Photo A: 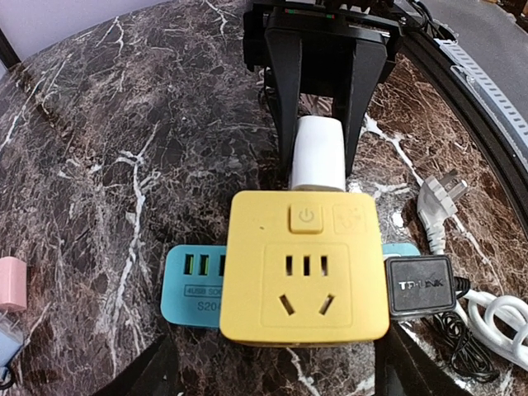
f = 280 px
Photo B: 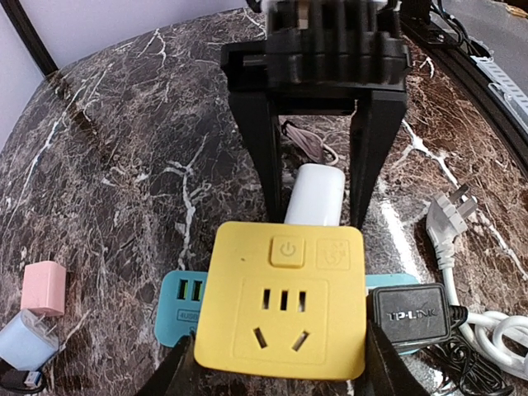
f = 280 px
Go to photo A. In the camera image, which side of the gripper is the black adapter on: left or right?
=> Right
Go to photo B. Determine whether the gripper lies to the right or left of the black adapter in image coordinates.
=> Left
